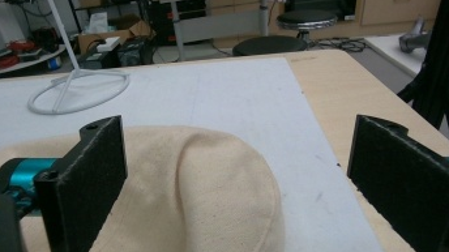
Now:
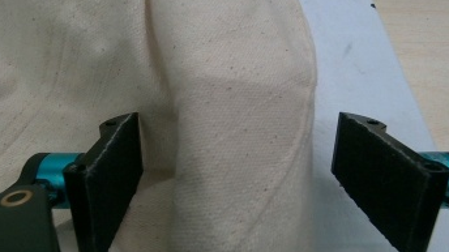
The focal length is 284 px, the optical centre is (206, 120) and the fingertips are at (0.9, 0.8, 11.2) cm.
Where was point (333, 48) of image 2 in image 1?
[308, 196]
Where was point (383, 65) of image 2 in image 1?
[346, 207]
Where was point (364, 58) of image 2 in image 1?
[331, 202]
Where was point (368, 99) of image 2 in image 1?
[335, 233]
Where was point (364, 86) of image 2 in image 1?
[332, 223]
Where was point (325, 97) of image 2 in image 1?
[302, 232]
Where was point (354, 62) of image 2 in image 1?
[323, 205]
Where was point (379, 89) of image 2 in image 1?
[343, 224]
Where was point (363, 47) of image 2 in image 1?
[330, 195]
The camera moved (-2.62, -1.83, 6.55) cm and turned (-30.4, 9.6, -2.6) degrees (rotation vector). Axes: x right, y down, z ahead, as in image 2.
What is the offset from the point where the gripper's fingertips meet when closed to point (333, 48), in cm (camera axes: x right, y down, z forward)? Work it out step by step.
Match in image 1: (308, 196)
Lens distortion: small
With the camera's turn undone = (308, 196) rotated by (30.4, -9.6, 2.6) degrees = (256, 45)
Shift in x = 256 − 333 = -77 px
Pixels from centre = 256 − 206 = 50 px
Depth = (focal length × move right − pixels from centre × move ahead) / shift = (284 × (-2.62) − 50 × 6.55) / (-77) = (-744.08 − 327.5) / (-77) = -1071.58 / (-77) = 13.9 cm
Right of the camera = (x − centre x) × depth / focal length = (333 − 206) × 13.9 / 284 = 6.2 cm
Down from the camera = (y − centre y) × depth / focal length = (48 − 120) × 13.9 / 284 = -3.5 cm
From the fingertips = (right, down, depth) − fingertips = (6.2, -3.5, 13.9) − (0.9, 0.8, 11.2) = (5.3, -4.3, 2.7) cm
Between the fingers? no
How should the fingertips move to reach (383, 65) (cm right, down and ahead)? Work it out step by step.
Match in image 1: (346, 207)
Lens distortion: small
With the camera's turn undone = (346, 207) rotated by (30.4, -9.6, 2.6) degrees = (288, 56)
Shift in x = 288 − 383 = -95 px
Pixels from centre = 288 − 206 = 82 px
Depth = (focal length × move right − pixels from centre × move ahead) / shift = (284 × (-2.62) − 82 × 6.55) / (-95) = (-744.08 − 537.1) / (-95) = -1281.18 / (-95) = 13.5 cm
Right of the camera = (x − centre x) × depth / focal length = (383 − 206) × 13.5 / 284 = 8.4 cm
Down from the camera = (y − centre y) × depth / focal length = (65 − 120) × 13.5 / 284 = -2.6 cm
From the fingertips = (right, down, depth) − fingertips = (8.4, -2.6, 13.5) − (0.9, 0.8, 11.2) = (7.5, -3.4, 2.3) cm
Between the fingers? no
